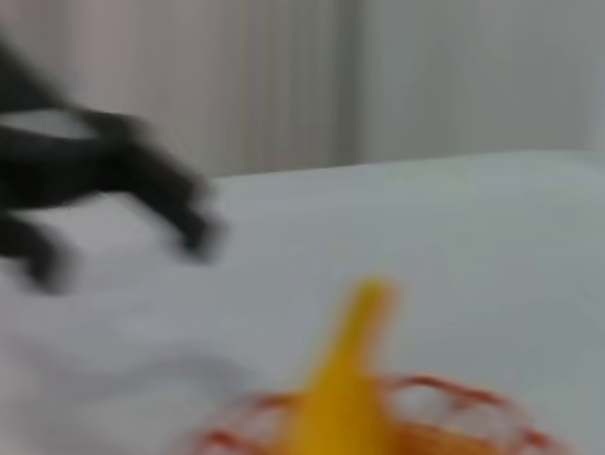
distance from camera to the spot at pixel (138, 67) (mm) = 1569
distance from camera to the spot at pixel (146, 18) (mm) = 1548
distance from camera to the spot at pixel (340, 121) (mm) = 1619
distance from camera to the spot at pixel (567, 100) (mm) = 1008
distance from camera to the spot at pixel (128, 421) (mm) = 496
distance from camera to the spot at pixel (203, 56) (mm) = 1569
